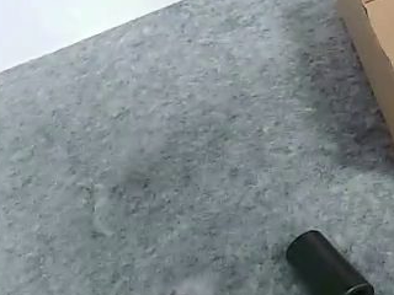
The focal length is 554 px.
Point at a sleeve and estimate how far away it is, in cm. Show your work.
Location: (331, 277)
Edge pixels: (309, 294), (345, 258)
Span in pixels = √((345 - 309)² + (294 - 258)²) = 51 px
Real span ≈ 1.9 cm
Depth = focal length × real span / span in pixels = 554 × 1.9 / 51 = 20.6 cm
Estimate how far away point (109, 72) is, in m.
0.384
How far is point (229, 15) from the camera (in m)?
0.377
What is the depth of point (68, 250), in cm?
28.2
